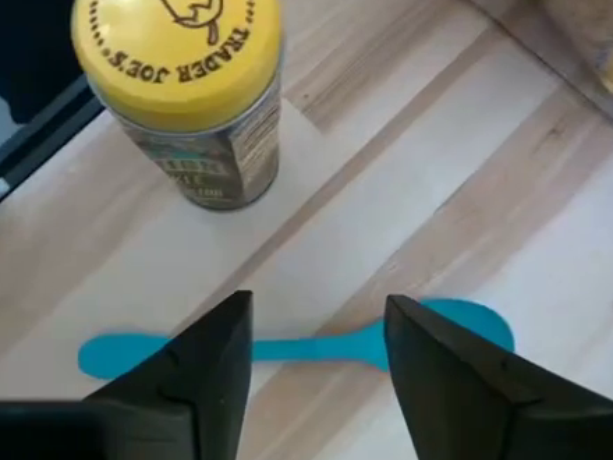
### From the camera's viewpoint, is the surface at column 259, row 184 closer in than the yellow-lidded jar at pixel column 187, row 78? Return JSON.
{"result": false}

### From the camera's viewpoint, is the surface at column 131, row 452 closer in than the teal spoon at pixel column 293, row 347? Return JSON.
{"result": true}

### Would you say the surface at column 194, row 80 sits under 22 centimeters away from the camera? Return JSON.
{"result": true}

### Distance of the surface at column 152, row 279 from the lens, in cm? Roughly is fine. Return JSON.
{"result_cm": 20}

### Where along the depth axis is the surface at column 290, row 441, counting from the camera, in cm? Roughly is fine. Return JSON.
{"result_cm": 19}

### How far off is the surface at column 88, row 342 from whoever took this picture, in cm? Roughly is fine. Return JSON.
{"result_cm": 19}

